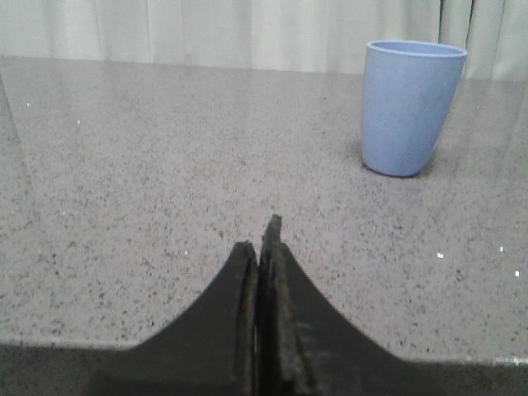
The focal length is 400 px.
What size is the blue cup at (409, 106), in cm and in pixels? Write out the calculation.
Physical size ~ 12.2 cm
Edge pixels: (401, 176), (418, 41)
Size in the image = sqrt((418 - 401)**2 + (176 - 41)**2) = 136 px
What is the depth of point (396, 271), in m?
0.24
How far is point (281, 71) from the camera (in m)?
0.76
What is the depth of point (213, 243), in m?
0.26
